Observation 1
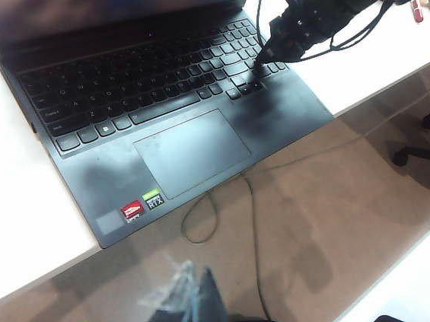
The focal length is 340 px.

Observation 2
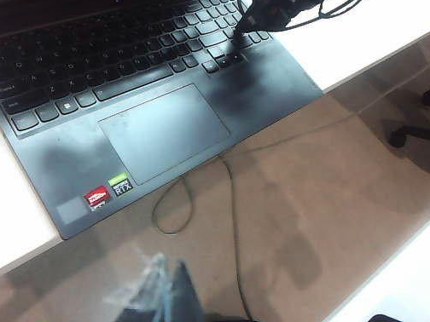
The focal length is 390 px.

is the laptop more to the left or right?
left

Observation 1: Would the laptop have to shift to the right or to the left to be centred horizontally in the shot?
right

